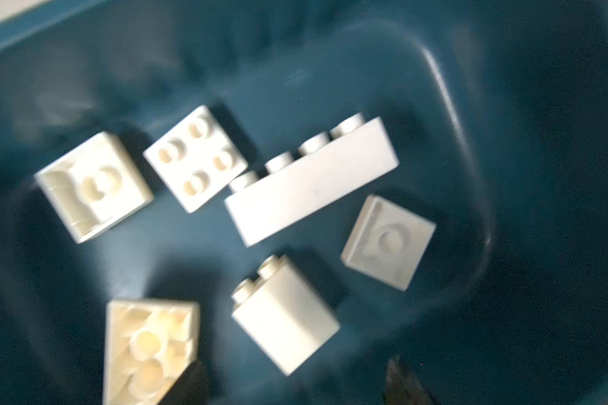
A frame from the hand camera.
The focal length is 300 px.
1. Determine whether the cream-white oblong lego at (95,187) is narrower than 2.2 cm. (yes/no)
No
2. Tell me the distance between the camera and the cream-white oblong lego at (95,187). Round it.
Its depth is about 13 cm.
